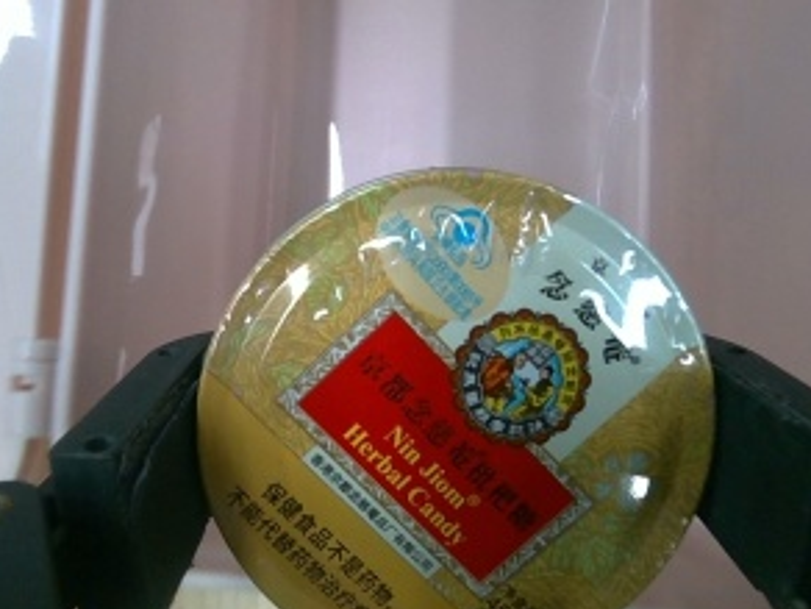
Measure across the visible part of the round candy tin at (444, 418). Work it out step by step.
Actual span: about 6.0 cm
Edges: (201, 418), (712, 418)
Span in pixels = 712 - 201 = 511 px
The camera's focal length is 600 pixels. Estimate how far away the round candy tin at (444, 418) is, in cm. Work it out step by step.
Distance from the camera = focal length * actual span / span in pixels = 600 * 6.0 / 511 = 7.0 cm
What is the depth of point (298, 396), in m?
0.07
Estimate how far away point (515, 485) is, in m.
0.07
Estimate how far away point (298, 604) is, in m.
0.07
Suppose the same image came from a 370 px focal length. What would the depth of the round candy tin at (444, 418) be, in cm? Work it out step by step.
Distance from the camera = focal length * actual span / span in pixels = 370 * 6.0 / 511 = 4.3 cm
